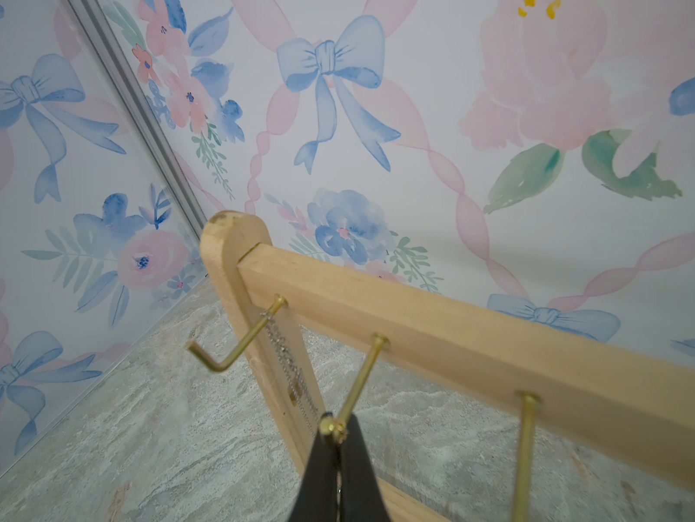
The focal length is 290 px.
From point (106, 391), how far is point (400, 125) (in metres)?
0.612

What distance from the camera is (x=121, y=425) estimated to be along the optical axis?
0.446m

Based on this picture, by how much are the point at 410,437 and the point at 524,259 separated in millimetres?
261

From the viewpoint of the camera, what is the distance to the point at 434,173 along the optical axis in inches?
14.12

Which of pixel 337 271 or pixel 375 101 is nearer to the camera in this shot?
pixel 337 271

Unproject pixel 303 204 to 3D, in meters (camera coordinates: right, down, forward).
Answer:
(-0.076, -0.090, 0.495)

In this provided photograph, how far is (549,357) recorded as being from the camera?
7.1 cm

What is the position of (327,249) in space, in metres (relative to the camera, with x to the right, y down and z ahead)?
(-0.039, -0.020, 0.536)

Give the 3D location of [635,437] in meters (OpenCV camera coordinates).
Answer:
(0.063, 0.036, 0.065)

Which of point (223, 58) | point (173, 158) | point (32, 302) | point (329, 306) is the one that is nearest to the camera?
point (329, 306)

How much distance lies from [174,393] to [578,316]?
60.4 centimetres

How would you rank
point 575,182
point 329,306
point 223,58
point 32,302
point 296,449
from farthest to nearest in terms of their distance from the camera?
point 32,302 → point 223,58 → point 575,182 → point 296,449 → point 329,306

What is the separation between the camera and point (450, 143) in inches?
12.95

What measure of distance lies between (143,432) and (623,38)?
27.06 inches

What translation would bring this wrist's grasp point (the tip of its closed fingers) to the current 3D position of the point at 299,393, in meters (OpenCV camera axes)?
(-0.028, 0.023, 0.078)

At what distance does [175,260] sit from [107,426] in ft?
1.063

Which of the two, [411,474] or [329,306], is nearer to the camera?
[329,306]

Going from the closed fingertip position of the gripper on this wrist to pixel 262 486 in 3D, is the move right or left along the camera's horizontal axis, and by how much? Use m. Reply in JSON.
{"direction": "left", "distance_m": 0.107}

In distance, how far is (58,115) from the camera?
44.2 cm

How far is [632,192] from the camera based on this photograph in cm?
28.0

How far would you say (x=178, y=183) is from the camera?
606mm

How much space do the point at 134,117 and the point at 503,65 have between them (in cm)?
58.4

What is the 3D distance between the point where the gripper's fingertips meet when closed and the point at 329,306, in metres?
0.037

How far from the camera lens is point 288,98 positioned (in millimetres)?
390

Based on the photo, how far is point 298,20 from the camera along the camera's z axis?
0.327 meters

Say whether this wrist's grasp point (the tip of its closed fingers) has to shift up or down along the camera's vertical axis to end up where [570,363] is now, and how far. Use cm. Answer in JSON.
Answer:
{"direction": "up", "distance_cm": 2.8}
